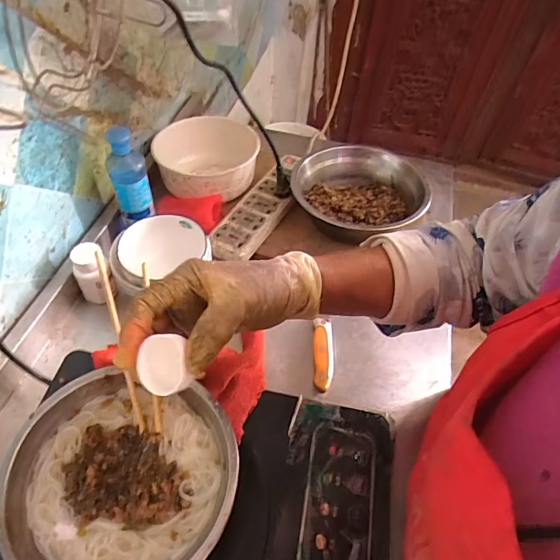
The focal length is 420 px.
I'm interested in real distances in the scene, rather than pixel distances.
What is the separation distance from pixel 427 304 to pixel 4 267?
426 millimetres

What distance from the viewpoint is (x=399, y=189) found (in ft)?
2.21

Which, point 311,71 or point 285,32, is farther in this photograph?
point 311,71

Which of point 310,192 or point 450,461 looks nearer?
point 450,461

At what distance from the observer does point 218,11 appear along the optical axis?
45.2 centimetres

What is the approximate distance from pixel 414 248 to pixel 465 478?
197 mm

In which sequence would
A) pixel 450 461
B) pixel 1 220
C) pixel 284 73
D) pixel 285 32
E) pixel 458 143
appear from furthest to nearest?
1. pixel 458 143
2. pixel 284 73
3. pixel 285 32
4. pixel 1 220
5. pixel 450 461

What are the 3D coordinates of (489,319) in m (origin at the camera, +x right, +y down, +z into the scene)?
(0.187, 0.037, 0.389)

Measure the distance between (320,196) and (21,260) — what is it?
1.358 ft

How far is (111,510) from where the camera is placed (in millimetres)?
315

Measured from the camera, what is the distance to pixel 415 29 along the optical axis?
1.23 meters

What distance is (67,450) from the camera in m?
0.34

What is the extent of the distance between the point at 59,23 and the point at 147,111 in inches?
8.33

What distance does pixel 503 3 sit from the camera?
1.22 m

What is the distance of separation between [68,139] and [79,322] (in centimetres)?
22.4

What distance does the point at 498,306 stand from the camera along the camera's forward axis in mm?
353

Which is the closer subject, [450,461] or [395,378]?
[450,461]

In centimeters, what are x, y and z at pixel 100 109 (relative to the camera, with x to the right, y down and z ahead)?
(-23.6, -22.1, 54.4)

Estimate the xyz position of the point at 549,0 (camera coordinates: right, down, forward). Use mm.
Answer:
(712, -739, 1217)

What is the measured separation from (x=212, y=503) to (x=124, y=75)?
54.3 cm

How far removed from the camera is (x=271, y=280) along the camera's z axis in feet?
0.93

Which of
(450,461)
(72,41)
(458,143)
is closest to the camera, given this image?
(450,461)

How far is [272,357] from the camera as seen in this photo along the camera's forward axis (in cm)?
49.3
